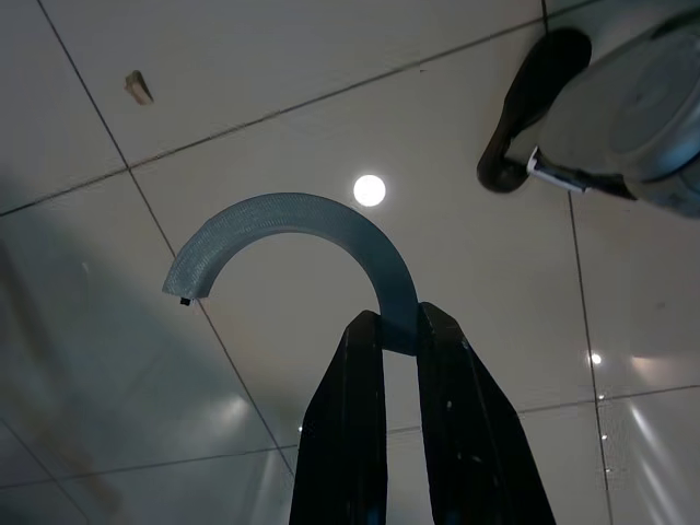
How much is the distance from point (77, 489) to the curved grey plastic strip @ (290, 225)? Write numbers in words.
=> One hundred seventeen centimetres.
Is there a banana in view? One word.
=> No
Report the depth value at the curved grey plastic strip @ (290, 225). Write numbers in words.
=> Ten centimetres.
I need the actual distance from point (509, 111) to point (305, 488), not the on-screen one. Write numbers in words.
=> Fifty-six centimetres.
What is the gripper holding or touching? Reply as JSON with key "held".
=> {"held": "curved grey strip"}
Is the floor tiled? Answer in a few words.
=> Yes, it's tiled.
